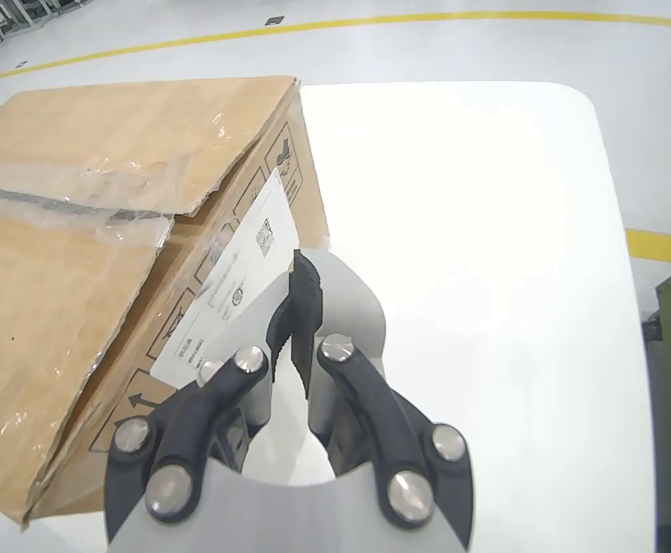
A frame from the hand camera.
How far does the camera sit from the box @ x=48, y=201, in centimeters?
15.9 cm

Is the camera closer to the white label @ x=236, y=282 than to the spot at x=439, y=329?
Yes

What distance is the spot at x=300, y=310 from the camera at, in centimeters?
11.4 cm

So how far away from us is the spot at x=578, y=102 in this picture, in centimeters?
38.3 cm

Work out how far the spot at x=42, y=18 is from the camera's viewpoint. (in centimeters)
301.7 cm

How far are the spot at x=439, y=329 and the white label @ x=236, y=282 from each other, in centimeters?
17.3 cm

